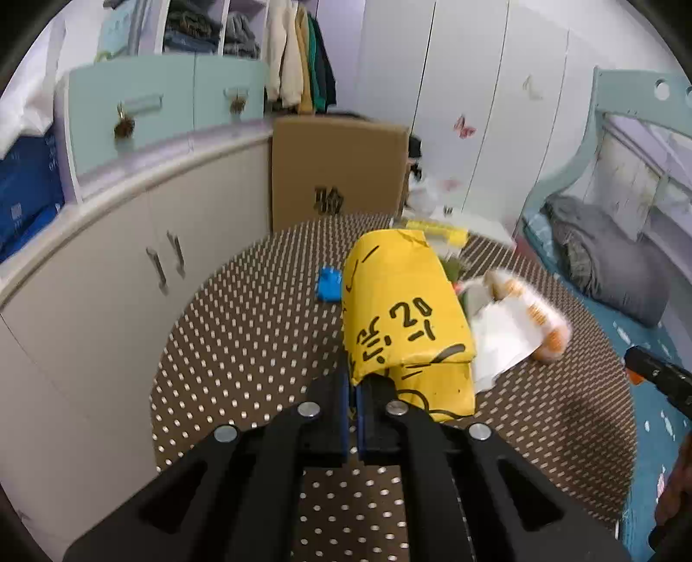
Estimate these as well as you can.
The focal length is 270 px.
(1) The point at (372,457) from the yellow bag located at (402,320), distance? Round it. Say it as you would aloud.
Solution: two inches
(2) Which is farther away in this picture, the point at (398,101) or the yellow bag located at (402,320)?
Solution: the point at (398,101)
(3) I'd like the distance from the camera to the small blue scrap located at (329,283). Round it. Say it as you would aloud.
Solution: eleven inches
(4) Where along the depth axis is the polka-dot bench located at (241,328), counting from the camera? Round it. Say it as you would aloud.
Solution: nine inches
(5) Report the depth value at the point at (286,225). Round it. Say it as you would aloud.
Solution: thirty-seven inches
